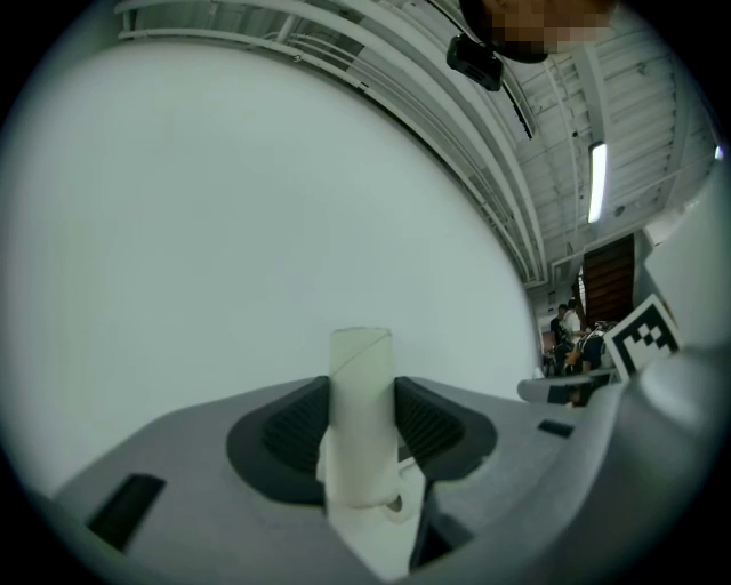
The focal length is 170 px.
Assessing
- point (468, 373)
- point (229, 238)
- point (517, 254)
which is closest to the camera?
point (229, 238)

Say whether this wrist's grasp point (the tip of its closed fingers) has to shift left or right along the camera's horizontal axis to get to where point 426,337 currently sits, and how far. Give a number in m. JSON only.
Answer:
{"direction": "right", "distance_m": 0.135}

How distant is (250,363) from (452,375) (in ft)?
1.51

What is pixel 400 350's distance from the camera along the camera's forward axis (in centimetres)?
32.5

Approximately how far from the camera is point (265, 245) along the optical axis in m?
0.23

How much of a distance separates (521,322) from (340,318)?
79.06 inches

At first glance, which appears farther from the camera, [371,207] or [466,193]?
[466,193]

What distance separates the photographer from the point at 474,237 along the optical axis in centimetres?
94.4

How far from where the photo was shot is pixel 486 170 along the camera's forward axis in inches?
41.74

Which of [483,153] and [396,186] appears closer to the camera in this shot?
[396,186]

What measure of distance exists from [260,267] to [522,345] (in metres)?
1.98

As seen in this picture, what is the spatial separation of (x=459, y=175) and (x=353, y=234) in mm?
1256

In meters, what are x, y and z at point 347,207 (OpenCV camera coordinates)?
(-0.039, -0.187, 0.358)

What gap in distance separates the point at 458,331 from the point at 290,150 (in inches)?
26.11

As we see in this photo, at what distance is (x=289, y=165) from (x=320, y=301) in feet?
0.98

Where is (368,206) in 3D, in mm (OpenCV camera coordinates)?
(7, -212, 402)

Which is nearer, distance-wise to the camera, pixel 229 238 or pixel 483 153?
pixel 229 238

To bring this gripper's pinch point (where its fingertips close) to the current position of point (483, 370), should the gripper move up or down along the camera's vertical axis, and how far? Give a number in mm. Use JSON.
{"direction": "down", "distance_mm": 245}

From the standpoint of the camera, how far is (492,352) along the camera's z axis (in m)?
0.64

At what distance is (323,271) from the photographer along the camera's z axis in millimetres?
280

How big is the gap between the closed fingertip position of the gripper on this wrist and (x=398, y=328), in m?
0.24

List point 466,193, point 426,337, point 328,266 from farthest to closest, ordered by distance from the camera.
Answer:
point 466,193, point 426,337, point 328,266

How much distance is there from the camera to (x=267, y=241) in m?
0.24

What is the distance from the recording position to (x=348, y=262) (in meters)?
0.32

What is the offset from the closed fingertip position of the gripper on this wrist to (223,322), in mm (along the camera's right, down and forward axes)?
(-185, -14, 67)

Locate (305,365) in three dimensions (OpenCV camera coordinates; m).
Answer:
(-0.083, 0.102, 0.220)

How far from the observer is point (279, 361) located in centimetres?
20.3
